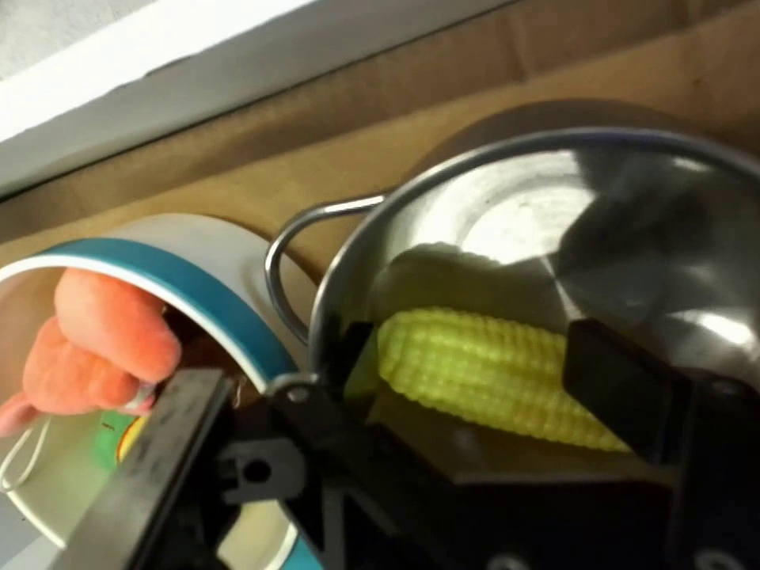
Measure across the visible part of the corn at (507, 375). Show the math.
True size ≈ 3.0 cm
Edges: (495, 429), (519, 324)
Apparent size = √((519 - 495)² + (429 - 324)²) = 108 px
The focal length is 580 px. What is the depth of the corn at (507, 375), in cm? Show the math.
Distance = focal length · true size / apparent size = 580 · 3.0 / 108 = 16.1 cm
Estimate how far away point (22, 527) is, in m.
0.263
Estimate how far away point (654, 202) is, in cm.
14.6
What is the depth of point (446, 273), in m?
0.173
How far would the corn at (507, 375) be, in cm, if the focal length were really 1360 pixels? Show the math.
Distance = focal length · true size / apparent size = 1360 · 3.0 / 108 = 37.8 cm
